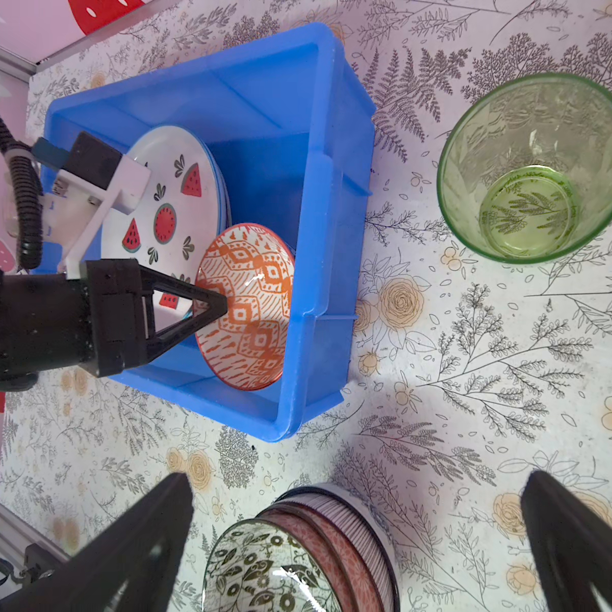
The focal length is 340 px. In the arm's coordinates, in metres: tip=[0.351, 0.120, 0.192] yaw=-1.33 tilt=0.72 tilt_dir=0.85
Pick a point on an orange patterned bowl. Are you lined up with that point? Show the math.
Orange patterned bowl: at (248, 260)
Going straight down, the gripper lands at: (463, 395)
Offset right in the picture ≈ -0.159 m
Offset up in the picture ≈ 0.100 m
Picture right, in the arm's axes = (cos(yaw), sin(yaw)) = (cos(-1.33), sin(-1.33)) = (0.238, -0.971)
Picture up, in the arm's axes = (-sin(yaw), cos(yaw)) = (0.971, 0.238)
Move = offset right × picture right + offset up × picture up = -0.159 × (0.238, -0.971) + 0.100 × (0.971, 0.238) = (0.059, 0.178) m
New position = tip + move = (0.351, 0.120) + (0.059, 0.178) = (0.410, 0.298) m
Length of the move = √(0.059² + 0.178²) = 0.188 m
Lined up (within 0.02 m)? 0.188 ≥ 0.02, so no
